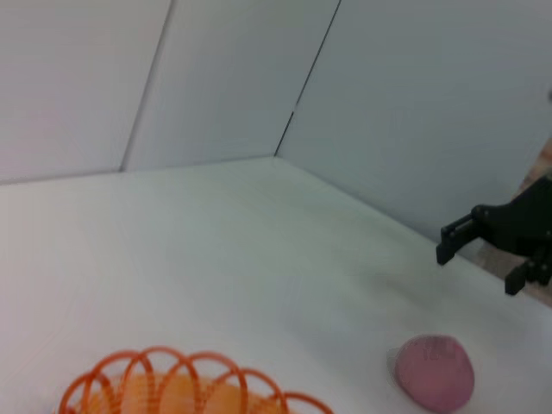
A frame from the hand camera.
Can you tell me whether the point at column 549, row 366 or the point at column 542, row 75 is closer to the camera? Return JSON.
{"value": "point at column 549, row 366"}
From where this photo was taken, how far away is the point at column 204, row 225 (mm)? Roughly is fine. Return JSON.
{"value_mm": 571}
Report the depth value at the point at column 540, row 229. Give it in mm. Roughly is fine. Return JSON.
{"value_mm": 439}
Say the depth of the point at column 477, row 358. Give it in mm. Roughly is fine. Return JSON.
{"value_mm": 543}
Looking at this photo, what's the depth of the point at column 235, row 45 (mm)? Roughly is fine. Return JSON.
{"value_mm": 669}
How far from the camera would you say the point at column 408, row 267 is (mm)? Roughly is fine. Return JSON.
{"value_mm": 699}
